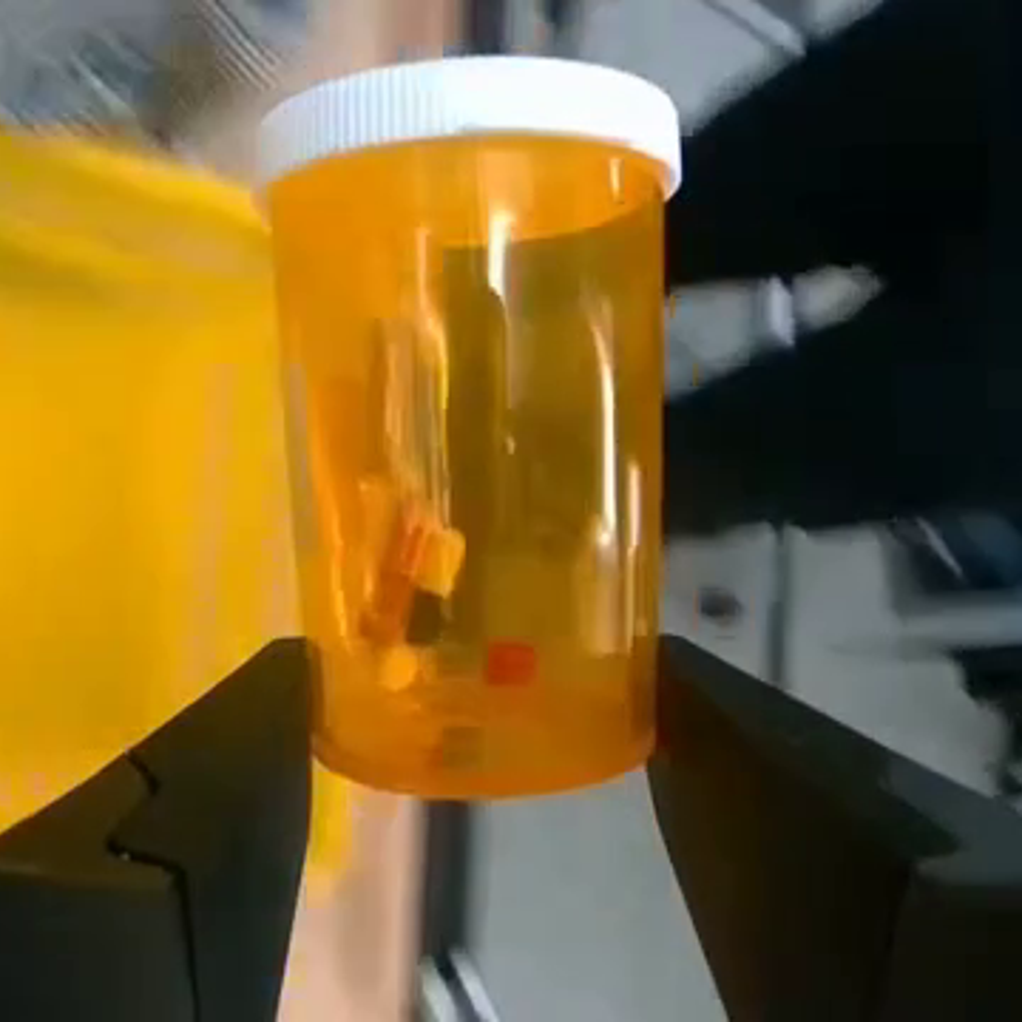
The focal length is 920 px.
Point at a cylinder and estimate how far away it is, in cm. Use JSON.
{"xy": [469, 174], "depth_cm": 8.1}
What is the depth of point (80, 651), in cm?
18.1
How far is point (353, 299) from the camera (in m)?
0.087
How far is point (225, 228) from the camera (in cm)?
15.4
